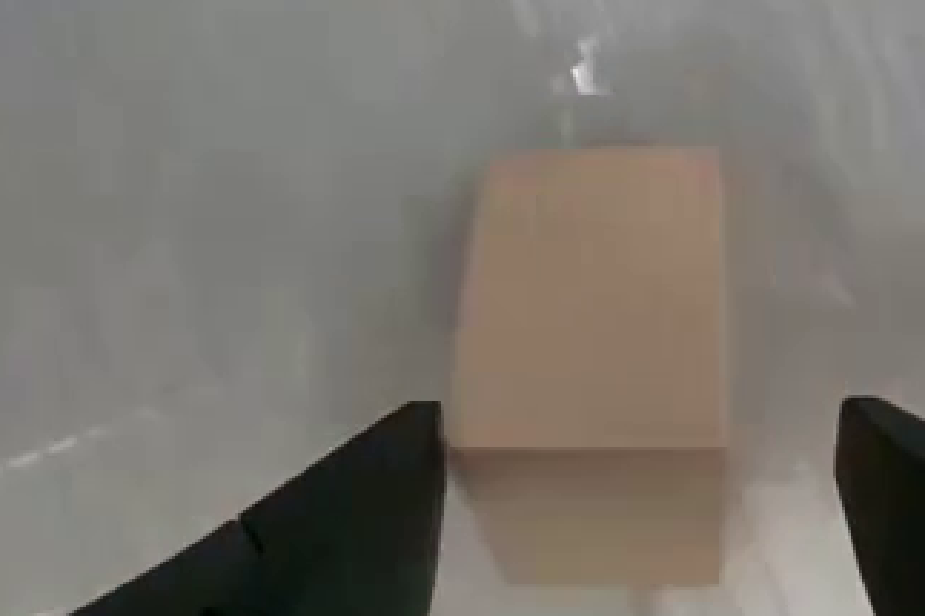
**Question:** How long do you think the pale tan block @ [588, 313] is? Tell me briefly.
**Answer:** That's around 58 mm.

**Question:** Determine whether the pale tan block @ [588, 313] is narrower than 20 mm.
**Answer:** No.

